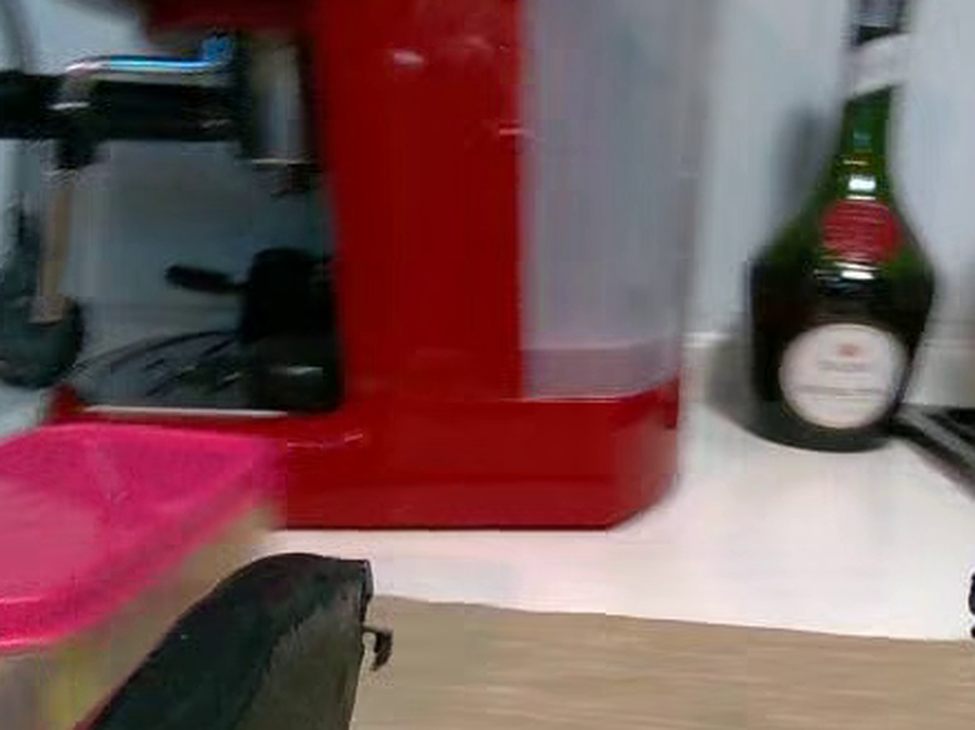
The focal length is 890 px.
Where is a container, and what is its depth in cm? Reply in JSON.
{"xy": [58, 547], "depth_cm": 15.7}
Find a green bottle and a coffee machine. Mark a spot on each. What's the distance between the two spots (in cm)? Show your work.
Green bottle: at (843, 282), depth ~ 44.2 cm
Coffee machine: at (465, 366), depth ~ 32.7 cm
Gap across the image ~ 18.0 cm
Depth gap = 44.2 - 32.7 = 11.5 cm
Total distance = sqrt(gap across the image**2 + depth gap**2) = sqrt(18.0**2 + 11.5**2) = 21.4 cm
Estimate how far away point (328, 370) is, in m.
0.340
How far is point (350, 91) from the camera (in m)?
0.294
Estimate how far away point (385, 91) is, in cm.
29.4
